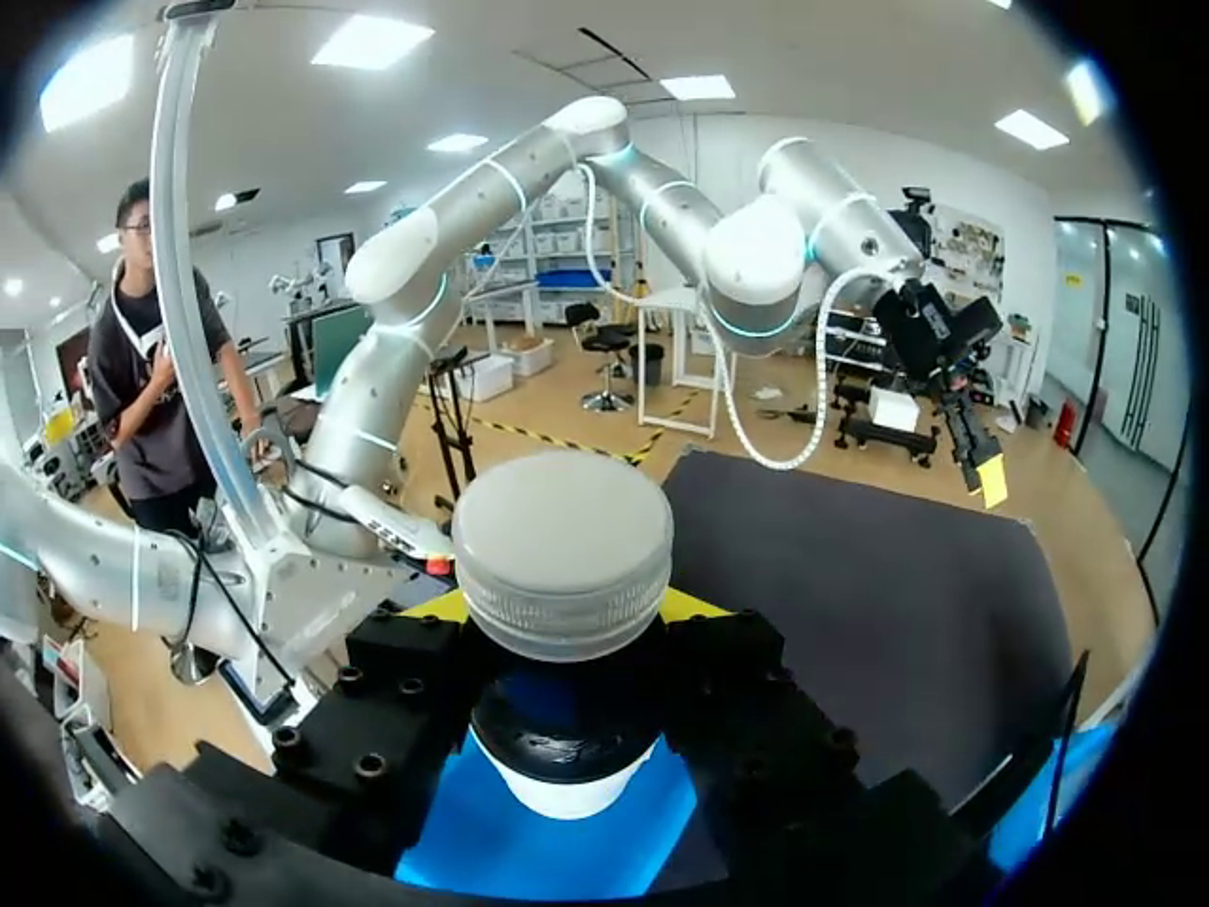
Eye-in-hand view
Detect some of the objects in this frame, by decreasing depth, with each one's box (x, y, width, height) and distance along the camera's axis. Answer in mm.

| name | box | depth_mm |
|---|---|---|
| white box | [493, 300, 30, 21] | 4483 |
| white box | [536, 300, 29, 25] | 4298 |
| metal storage shelf | [467, 191, 172, 142] | 4071 |
| white box | [690, 329, 24, 26] | 3136 |
| white box | [504, 338, 49, 38] | 3097 |
| black stool | [565, 302, 70, 110] | 2444 |
| white table | [637, 287, 88, 151] | 2058 |
| white box | [869, 387, 51, 46] | 1819 |

